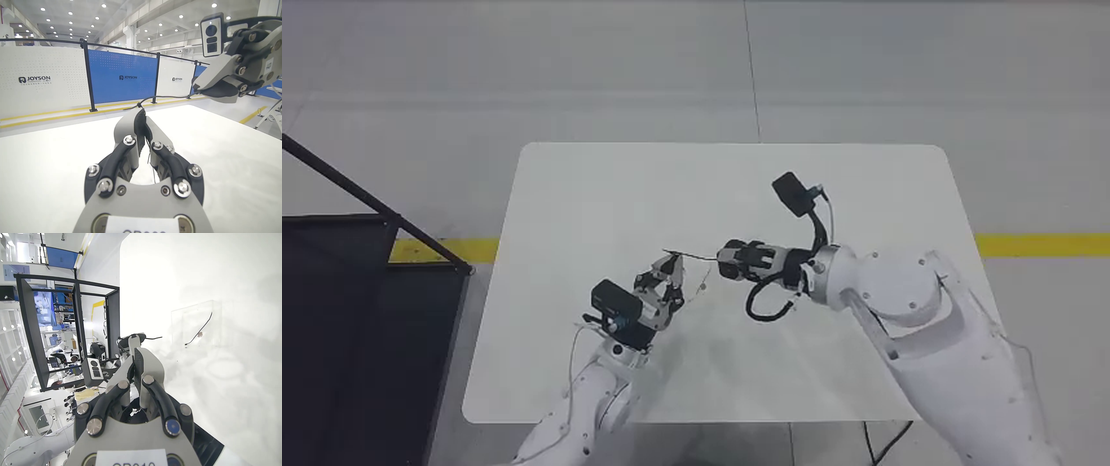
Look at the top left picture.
| the fence panels @ 115,77 depth from viewpoint | 206 centimeters. |
| closer to camera (point 225,192 vs point 49,28) | Point 225,192. |
| greater camera distance (point 71,127, point 116,18) | Point 116,18. |
| point 183,4 distance from lens | 382 centimeters. |
| point 35,182 camera distance | 20 centimeters. |
